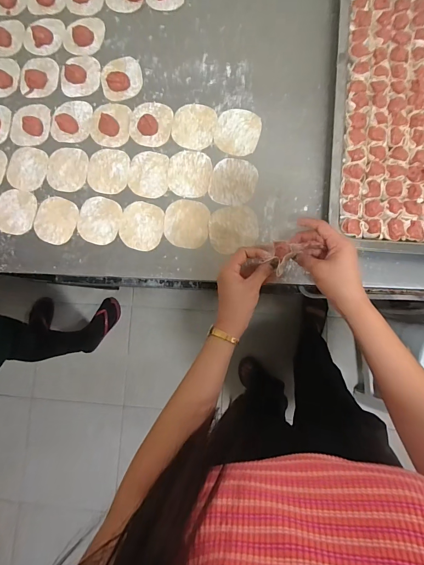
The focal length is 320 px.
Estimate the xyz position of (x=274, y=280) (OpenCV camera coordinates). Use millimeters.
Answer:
(102, -6, 520)

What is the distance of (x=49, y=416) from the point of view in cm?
143.9

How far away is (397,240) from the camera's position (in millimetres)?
467

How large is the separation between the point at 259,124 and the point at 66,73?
1.240 feet

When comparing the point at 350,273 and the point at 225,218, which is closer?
the point at 350,273

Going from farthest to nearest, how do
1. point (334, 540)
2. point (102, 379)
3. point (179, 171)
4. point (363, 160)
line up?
point (102, 379)
point (179, 171)
point (363, 160)
point (334, 540)

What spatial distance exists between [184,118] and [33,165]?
0.951ft

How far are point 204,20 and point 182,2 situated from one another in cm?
5.7

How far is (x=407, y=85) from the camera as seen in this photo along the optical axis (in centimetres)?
47.7

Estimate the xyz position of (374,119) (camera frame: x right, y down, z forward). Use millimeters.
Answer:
(252, -254, 478)

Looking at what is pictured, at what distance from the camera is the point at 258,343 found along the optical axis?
1.31 m

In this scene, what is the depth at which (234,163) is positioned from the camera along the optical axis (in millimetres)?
538

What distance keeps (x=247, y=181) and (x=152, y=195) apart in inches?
6.54

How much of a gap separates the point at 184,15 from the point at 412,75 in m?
0.42

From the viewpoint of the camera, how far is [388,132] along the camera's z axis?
475mm

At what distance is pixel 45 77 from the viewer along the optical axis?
59.9 centimetres

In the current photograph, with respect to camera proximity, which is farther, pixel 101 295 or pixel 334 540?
pixel 101 295

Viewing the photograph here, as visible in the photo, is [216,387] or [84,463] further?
[84,463]

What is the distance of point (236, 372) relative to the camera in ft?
4.22

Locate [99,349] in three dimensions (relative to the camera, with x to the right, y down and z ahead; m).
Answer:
(-0.468, 0.271, 1.383)

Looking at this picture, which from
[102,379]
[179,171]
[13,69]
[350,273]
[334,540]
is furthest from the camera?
[102,379]

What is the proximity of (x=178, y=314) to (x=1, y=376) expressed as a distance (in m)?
0.76

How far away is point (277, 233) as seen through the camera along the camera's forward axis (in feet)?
1.71
